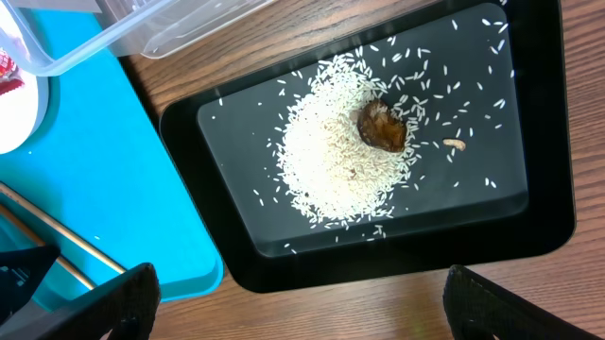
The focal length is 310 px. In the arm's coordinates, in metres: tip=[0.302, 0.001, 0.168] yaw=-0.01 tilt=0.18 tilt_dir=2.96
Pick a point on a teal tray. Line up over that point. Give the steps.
Teal tray: pixel (91, 169)
Where the gripper would land: (337, 131)
Offset right in the image ≈ -0.254 m
Offset up in the image ≈ -0.057 m
Image right, in the arm's axes = (cos(yaw), sin(yaw)) = (cos(-0.01), sin(-0.01)) = (1.000, -0.010)
Image up, in the arm's axes = (-sin(yaw), cos(yaw)) = (0.010, 1.000)
Move = offset right × image right + offset up × image up = -0.254 × (1.000, -0.010) + (-0.057) × (0.010, 1.000) = (-0.255, -0.054) m
Goal = tip + move = (0.302, 0.001) + (-0.255, -0.054) = (0.047, -0.053) m
Distance to move = √((-0.255)² + (-0.054)²) = 0.261 m
Lined up to begin with (within 0.02 m)? 0.261 ≥ 0.02, so no
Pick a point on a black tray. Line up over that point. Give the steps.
Black tray: pixel (477, 227)
Where the gripper would land: (337, 131)
Offset right in the image ≈ 0.122 m
Offset up in the image ≈ -0.076 m
Image right, in the arm's axes = (cos(yaw), sin(yaw)) = (cos(-0.01), sin(-0.01)) = (1.000, -0.010)
Image up, in the arm's axes = (-sin(yaw), cos(yaw)) = (0.010, 1.000)
Move = offset right × image right + offset up × image up = 0.122 × (1.000, -0.010) + (-0.076) × (0.010, 1.000) = (0.121, -0.077) m
Goal = tip + move = (0.302, 0.001) + (0.121, -0.077) = (0.423, -0.076) m
Distance to move = √(0.121² + (-0.077)²) = 0.143 m
Lined up to begin with (within 0.02 m)? 0.143 ≥ 0.02, so no
